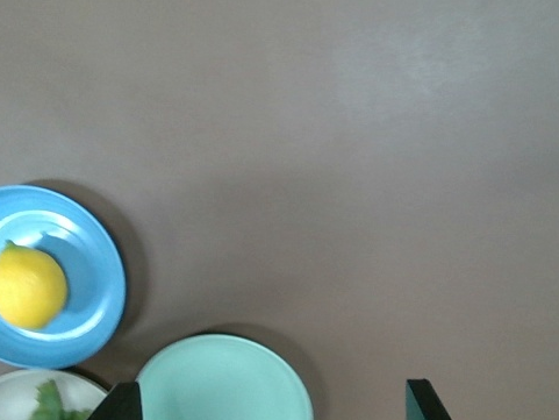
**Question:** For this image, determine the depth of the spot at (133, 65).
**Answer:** Around 452 millimeters.

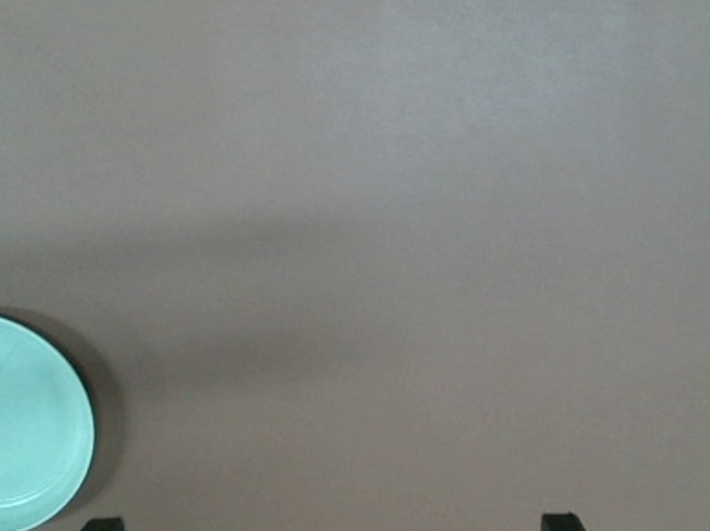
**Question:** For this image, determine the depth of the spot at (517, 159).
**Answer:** Around 568 millimeters.

